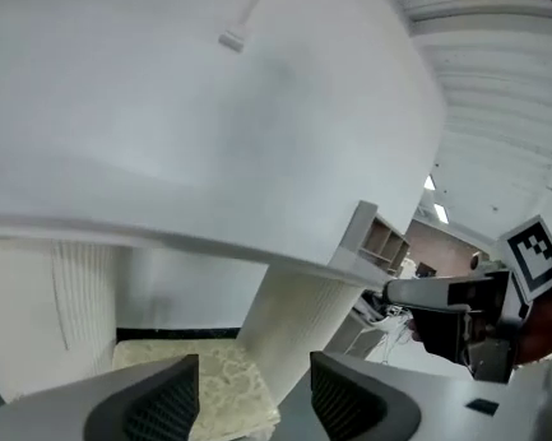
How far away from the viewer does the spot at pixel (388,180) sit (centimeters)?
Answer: Somewhere near 139.4 centimeters.
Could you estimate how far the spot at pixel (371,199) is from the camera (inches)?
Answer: Approximately 53.1 inches.
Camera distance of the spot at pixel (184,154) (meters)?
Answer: I'd estimate 0.665 meters.
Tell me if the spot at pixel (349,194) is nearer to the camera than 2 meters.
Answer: Yes.
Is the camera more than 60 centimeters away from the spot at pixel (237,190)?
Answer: Yes.
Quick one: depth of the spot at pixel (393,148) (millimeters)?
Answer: 1318 millimeters from the camera.
